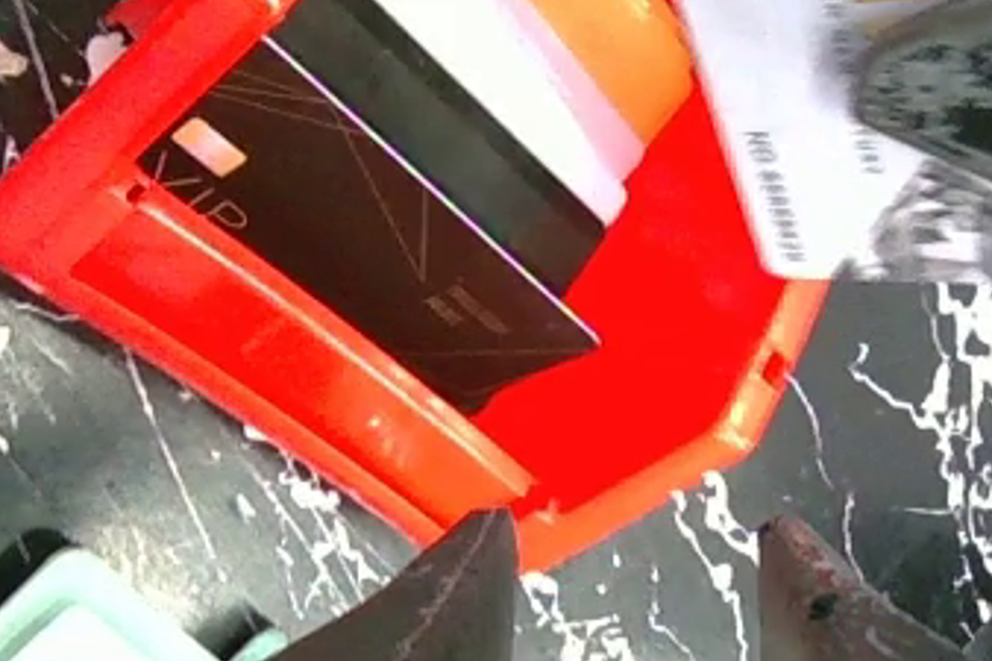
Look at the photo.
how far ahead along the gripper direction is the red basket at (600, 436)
around 59 mm
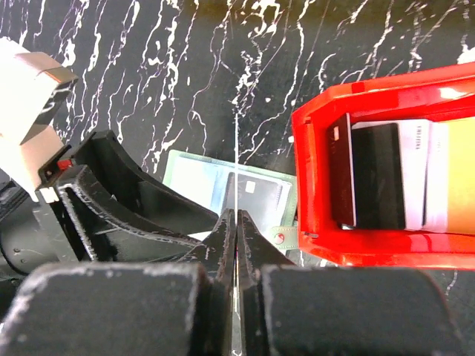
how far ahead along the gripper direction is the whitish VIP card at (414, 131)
around 92 mm
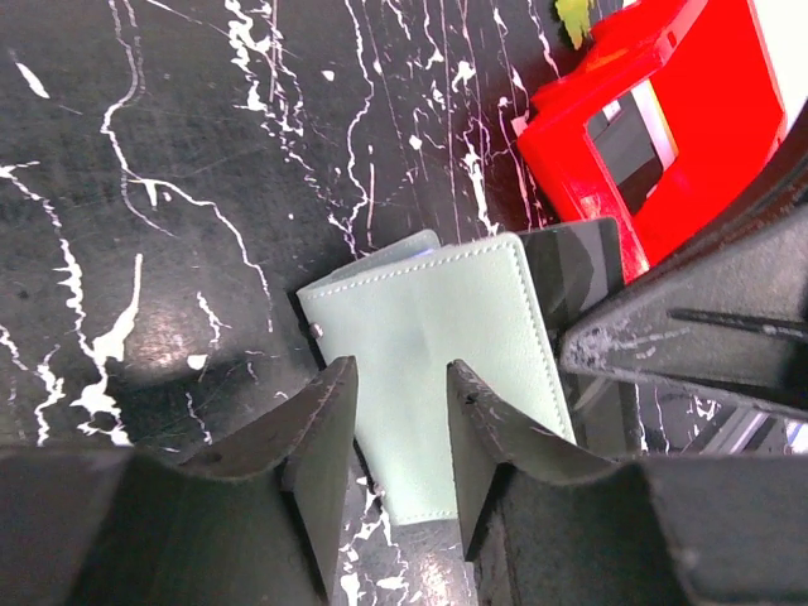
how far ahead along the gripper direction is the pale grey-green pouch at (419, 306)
around 24 mm
